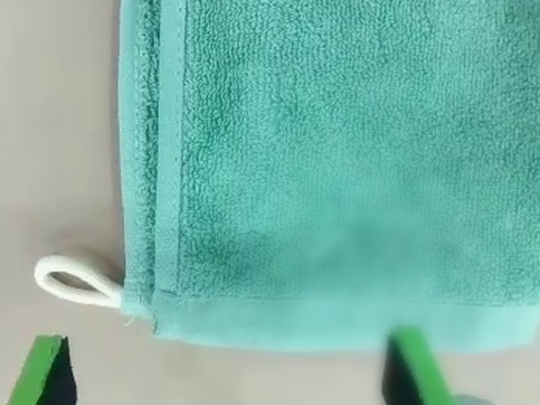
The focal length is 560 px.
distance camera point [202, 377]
8.4 in.
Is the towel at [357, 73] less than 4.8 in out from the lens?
No.
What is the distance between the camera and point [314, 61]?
I'd say 7.0 in.
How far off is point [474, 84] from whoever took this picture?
The camera is 7.5 in from point [474, 84].
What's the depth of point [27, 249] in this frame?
About 7.2 in from the camera.
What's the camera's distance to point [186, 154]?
That's 7.1 in.
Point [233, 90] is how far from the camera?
Roughly 6.9 in.
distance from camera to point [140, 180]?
I'd say 7.1 in.
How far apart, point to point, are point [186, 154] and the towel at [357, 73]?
Approximately 2.4 in.
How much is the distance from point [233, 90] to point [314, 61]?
About 1.1 in, straight-line.
